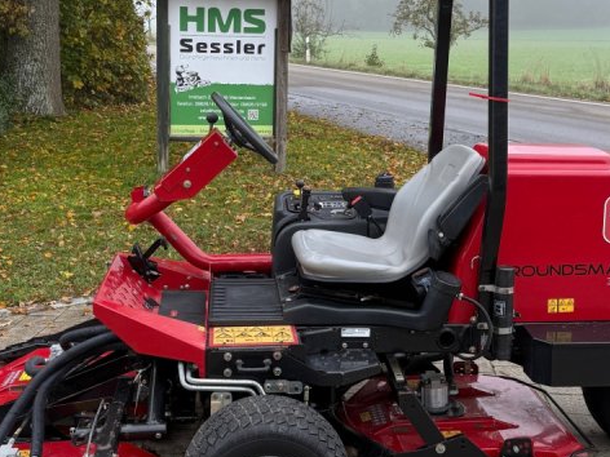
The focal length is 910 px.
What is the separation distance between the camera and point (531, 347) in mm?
3507

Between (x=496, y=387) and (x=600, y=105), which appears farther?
(x=600, y=105)

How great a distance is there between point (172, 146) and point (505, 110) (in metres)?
7.66

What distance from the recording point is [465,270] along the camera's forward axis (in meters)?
3.49

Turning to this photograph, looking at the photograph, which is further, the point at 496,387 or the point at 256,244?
the point at 256,244

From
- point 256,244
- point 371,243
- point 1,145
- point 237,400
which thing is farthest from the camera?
point 1,145

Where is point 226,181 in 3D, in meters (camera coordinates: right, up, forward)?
(-0.80, 0.49, 9.36)

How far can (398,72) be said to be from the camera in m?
29.7

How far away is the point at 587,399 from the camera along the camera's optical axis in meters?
4.07

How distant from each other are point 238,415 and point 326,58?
117 feet

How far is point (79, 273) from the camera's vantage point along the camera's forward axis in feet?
21.5

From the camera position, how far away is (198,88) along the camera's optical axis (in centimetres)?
970

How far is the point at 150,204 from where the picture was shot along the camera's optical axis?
3802mm

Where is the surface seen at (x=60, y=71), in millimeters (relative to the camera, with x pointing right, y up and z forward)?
(-3747, 2402, 13846)

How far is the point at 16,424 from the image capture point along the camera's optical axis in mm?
3518

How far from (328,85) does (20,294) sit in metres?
18.7

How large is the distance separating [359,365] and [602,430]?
4.75ft

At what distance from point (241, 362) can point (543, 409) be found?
4.67ft

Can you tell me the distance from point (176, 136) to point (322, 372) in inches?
264

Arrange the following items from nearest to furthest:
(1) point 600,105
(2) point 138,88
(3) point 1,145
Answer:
(3) point 1,145
(2) point 138,88
(1) point 600,105

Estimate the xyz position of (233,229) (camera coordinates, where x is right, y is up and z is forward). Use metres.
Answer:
(-0.60, 0.00, 7.62)

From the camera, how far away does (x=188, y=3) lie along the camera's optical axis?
949 cm
